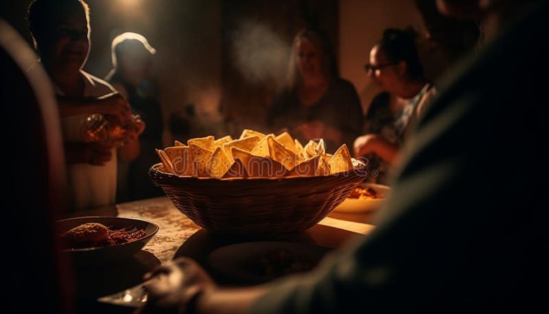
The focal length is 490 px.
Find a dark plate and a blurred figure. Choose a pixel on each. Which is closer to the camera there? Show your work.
Dark plate: pixel (110, 250), depth ≈ 78.6 cm
Blurred figure: pixel (142, 106), depth ≈ 240.5 cm
Compare the depths: 78.6 < 240.5
Closer: dark plate
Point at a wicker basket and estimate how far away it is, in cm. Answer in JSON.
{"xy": [258, 201], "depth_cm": 84.4}
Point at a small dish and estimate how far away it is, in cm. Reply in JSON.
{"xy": [263, 260], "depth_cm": 77.2}
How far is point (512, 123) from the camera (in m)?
0.447
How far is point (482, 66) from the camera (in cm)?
45.7
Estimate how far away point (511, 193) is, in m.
0.450
